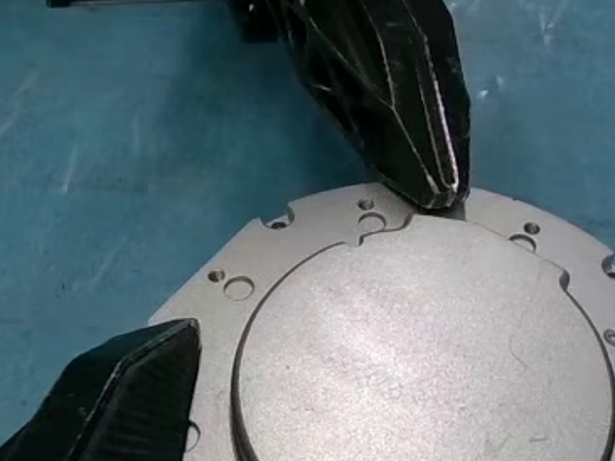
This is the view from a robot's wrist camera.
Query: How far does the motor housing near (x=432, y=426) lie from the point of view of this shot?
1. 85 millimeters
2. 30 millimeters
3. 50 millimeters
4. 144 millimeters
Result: 1
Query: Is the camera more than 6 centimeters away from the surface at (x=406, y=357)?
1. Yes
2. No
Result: 1
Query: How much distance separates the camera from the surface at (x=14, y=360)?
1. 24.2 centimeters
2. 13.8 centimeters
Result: 2
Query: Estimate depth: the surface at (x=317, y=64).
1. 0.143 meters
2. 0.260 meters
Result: 1
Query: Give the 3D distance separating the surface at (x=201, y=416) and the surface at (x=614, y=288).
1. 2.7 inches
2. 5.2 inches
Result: 1
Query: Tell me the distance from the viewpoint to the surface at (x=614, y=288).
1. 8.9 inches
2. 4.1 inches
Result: 2
